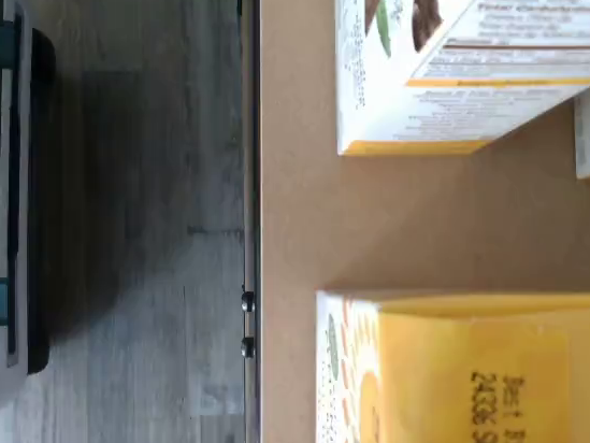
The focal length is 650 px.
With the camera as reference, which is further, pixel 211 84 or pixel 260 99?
pixel 211 84

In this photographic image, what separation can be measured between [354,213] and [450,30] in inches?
5.03

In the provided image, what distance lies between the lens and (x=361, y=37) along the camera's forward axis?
18.7 cm

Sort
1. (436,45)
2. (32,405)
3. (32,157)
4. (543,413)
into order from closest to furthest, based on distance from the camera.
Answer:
(543,413) < (436,45) < (32,157) < (32,405)

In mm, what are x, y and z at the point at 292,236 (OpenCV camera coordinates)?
(-1, 5, 242)

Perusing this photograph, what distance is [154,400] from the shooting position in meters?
0.925

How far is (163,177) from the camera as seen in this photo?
95.6 centimetres

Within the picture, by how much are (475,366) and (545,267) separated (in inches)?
6.12

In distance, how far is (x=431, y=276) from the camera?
0.245 meters

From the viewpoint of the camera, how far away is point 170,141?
3.155 feet

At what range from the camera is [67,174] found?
94.3 centimetres

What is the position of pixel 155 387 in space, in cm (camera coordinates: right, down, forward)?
(-20.0, 23.7, 92.7)

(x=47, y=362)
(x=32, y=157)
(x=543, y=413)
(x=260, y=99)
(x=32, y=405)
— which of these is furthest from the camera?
(x=32, y=405)

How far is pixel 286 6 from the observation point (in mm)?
250

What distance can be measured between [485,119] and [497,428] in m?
0.110

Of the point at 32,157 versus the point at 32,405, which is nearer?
the point at 32,157

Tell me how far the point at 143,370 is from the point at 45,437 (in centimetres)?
15.8

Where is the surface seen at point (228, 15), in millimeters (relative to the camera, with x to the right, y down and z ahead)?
(-100, -309, 989)

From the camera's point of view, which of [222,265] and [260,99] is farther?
[222,265]

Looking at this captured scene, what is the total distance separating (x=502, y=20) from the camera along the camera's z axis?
0.117m

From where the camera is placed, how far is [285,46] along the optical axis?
0.814ft

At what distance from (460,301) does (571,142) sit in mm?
168

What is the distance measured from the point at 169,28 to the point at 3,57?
407 millimetres
